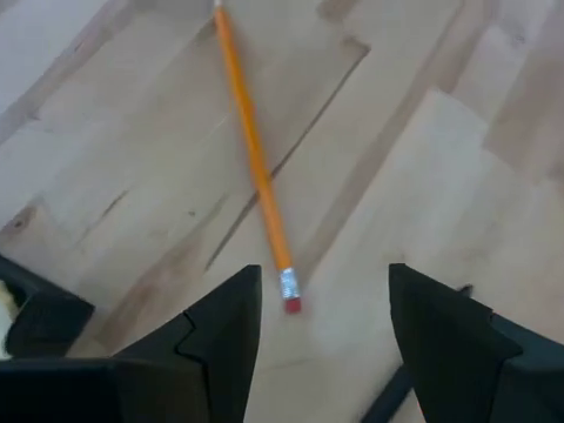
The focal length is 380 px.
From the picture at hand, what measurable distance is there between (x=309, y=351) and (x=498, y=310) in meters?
0.100

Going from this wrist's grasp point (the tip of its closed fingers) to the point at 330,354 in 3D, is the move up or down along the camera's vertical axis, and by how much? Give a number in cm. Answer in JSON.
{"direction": "down", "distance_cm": 4.6}

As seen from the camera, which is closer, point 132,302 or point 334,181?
point 132,302

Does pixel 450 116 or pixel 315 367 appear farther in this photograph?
pixel 450 116

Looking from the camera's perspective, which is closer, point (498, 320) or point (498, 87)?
point (498, 320)

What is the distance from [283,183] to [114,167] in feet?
0.280

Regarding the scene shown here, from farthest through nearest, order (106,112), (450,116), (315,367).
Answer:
(450,116) → (106,112) → (315,367)

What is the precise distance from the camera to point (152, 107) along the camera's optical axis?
0.205 metres

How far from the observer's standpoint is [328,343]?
0.176 m

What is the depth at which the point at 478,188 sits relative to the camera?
8.31 inches

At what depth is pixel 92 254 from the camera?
0.583ft

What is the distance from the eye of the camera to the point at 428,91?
0.228 metres

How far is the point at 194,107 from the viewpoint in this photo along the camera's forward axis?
0.681 feet

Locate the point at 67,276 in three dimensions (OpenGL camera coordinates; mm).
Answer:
(-97, -30, -174)

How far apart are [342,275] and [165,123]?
0.398 ft

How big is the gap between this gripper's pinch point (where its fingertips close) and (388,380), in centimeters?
9.4

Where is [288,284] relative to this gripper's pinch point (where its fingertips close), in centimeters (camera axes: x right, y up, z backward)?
(-1.0, -1.5, -7.2)

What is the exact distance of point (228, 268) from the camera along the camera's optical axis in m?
0.182

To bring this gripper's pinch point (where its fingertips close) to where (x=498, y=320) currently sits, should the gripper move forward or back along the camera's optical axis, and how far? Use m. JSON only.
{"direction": "back", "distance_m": 0.039}

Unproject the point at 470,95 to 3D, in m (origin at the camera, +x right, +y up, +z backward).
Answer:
(0.117, 0.072, -0.231)

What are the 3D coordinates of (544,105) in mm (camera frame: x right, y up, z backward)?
(167, 68, -235)

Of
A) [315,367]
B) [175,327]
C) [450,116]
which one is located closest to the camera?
[175,327]

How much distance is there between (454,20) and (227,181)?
0.620 feet

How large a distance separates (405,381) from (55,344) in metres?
0.152

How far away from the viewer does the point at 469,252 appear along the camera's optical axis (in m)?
0.198

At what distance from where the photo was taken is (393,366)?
176mm

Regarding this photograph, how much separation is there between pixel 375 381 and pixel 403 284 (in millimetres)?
102
